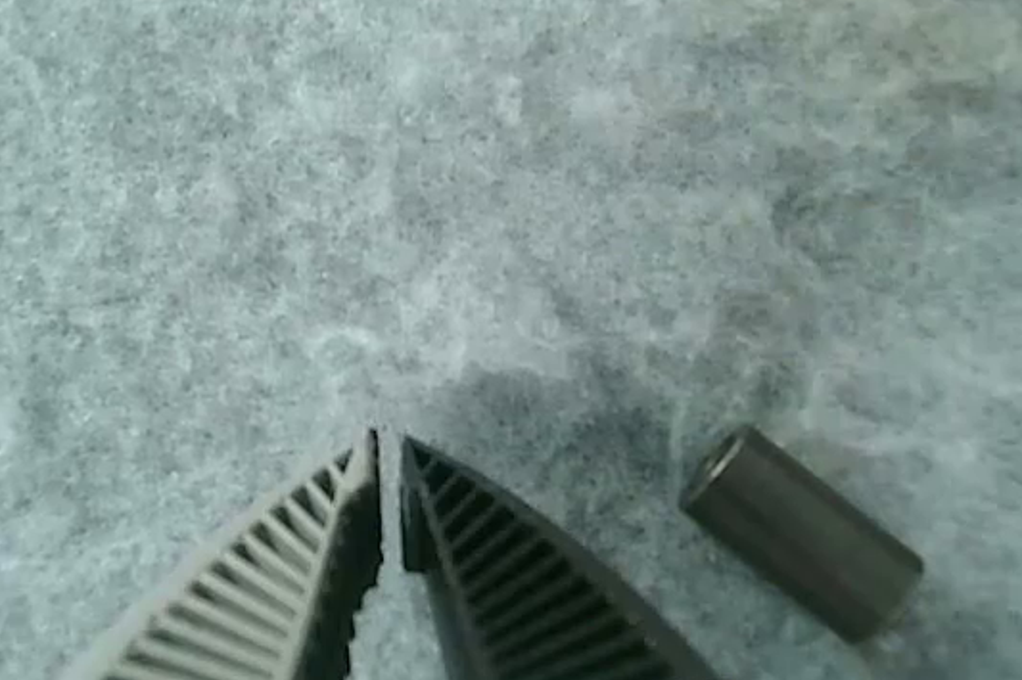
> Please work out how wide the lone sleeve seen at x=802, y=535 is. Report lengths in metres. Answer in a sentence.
The lone sleeve seen at x=802, y=535 is approximately 0.016 m in width.
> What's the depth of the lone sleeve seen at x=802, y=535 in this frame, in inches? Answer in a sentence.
Seen from the camera, the lone sleeve seen at x=802, y=535 lies at a depth of 5.0 in.
